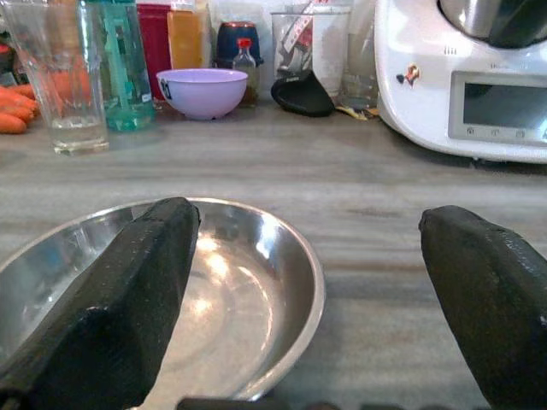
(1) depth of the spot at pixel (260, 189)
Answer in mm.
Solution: 307mm.
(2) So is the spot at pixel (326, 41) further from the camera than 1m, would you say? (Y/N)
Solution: N.
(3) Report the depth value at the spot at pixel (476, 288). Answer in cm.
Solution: 7.4cm.
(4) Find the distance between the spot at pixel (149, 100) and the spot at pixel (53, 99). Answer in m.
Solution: 0.139m.
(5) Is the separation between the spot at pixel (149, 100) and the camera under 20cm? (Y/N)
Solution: N.
